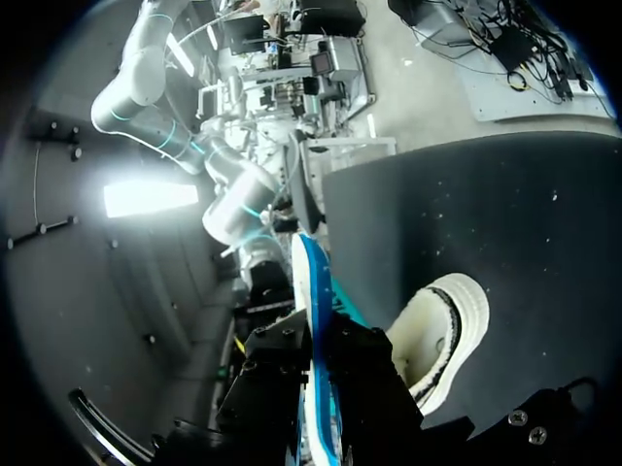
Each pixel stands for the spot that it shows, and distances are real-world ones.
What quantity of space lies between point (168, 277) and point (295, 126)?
365.3cm

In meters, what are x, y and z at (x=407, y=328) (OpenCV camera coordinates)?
(0.096, 0.095, 0.186)

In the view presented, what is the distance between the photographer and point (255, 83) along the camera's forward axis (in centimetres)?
155.9

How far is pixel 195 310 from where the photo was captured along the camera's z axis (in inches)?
139.35

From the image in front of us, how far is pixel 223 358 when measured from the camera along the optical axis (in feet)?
10.329

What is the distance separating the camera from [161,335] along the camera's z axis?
2358 mm

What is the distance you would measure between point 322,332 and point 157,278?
3.504 m

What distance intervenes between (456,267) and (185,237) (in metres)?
4.226

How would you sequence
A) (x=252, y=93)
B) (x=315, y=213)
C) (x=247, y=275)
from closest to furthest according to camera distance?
(x=247, y=275) < (x=315, y=213) < (x=252, y=93)

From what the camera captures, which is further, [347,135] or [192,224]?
[192,224]

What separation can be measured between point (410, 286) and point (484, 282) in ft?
0.442

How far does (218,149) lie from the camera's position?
1.441ft

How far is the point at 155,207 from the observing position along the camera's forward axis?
1.888 meters

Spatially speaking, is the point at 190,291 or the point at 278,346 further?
the point at 190,291

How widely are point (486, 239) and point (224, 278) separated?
558.9cm

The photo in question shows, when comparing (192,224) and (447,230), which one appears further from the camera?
(192,224)

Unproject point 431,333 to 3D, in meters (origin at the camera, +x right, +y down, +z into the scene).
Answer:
(0.127, 0.106, 0.185)

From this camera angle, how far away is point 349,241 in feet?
1.706

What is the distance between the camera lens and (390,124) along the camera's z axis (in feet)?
4.204

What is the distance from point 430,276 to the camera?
215 millimetres

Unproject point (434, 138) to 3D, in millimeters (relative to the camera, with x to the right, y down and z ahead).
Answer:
(652, -550, 897)

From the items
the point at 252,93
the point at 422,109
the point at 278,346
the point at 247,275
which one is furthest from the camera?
the point at 252,93

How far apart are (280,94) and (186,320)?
177.07 inches
